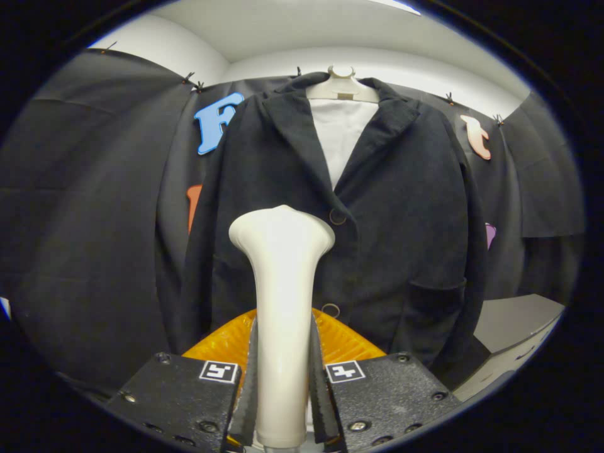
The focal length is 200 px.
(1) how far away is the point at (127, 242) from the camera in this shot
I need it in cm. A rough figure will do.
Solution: 56 cm, roughly.
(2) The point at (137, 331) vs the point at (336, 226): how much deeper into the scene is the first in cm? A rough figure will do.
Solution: Close to 29 cm.
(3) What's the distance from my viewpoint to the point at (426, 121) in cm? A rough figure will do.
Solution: Somewhere near 24 cm.
